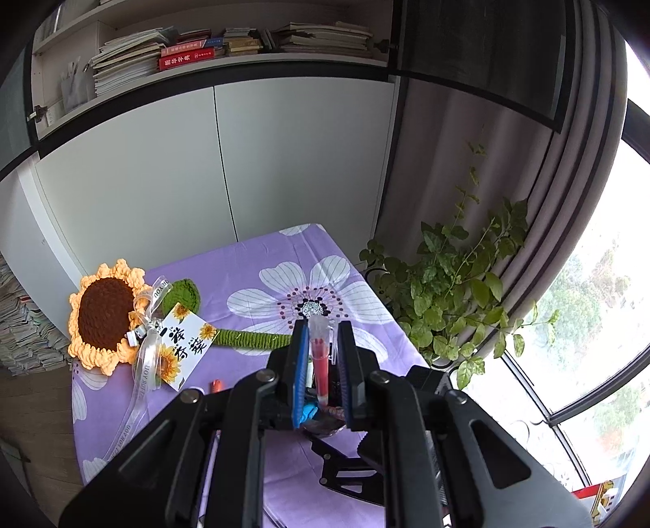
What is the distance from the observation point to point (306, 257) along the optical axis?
0.469 m

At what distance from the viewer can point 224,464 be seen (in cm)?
4.1

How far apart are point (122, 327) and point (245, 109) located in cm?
51.9

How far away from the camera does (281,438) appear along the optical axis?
0.245 meters

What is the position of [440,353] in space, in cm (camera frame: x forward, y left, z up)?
(57.2, -29.9, -23.1)

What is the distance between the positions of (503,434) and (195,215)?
0.711 metres

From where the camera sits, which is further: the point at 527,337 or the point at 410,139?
the point at 527,337

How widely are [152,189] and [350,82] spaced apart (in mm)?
587

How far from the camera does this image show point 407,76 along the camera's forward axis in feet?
1.747

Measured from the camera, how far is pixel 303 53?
45.2 cm

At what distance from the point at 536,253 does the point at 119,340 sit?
886 mm

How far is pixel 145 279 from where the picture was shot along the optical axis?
0.393 metres

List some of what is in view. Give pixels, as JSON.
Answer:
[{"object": "red pen", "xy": [319, 366]}]

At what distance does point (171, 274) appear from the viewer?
1.361ft

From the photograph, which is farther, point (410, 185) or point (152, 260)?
point (410, 185)

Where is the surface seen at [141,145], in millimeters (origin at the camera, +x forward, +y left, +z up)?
(404, 420, 273)

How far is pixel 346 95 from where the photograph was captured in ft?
1.856

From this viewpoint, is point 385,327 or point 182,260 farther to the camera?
point 182,260
